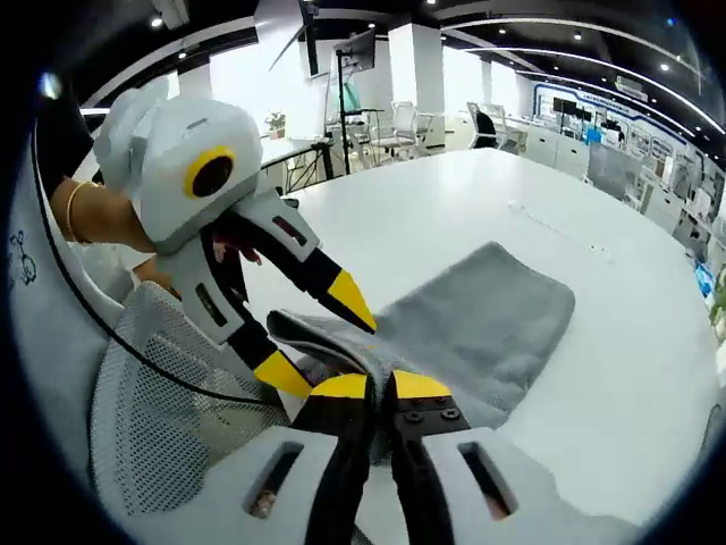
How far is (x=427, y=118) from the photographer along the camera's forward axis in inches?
136.11

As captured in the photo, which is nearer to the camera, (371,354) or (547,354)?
(371,354)

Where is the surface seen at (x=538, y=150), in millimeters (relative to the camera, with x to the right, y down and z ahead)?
(1843, -1307, 2023)

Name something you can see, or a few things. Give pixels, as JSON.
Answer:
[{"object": "mesh chair", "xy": [170, 386]}]

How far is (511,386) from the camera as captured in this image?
0.183 meters

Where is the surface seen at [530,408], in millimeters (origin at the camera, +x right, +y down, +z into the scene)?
(157, 144, 174)

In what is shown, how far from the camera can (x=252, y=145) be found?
0.094 meters

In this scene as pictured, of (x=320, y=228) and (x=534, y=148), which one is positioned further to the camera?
(x=534, y=148)

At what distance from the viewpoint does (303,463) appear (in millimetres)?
43

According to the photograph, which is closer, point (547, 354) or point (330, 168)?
point (547, 354)

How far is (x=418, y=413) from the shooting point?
0.231 feet

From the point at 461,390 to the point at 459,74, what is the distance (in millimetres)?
5905

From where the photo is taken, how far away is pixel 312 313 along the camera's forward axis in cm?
30.6

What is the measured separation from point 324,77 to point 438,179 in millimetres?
496

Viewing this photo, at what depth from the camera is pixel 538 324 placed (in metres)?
0.227

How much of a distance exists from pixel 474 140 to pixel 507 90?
188.75 inches

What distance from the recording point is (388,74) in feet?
12.446

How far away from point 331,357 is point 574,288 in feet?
1.213
